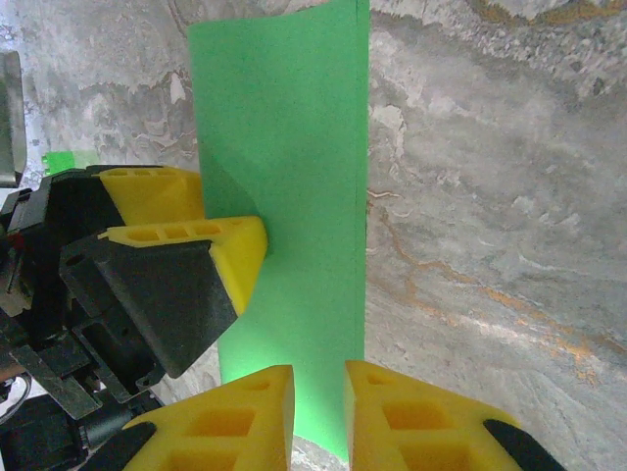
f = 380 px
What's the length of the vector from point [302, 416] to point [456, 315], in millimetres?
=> 112
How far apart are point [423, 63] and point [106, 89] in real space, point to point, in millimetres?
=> 329
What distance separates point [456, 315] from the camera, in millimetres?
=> 123
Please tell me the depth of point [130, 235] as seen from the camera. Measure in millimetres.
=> 136
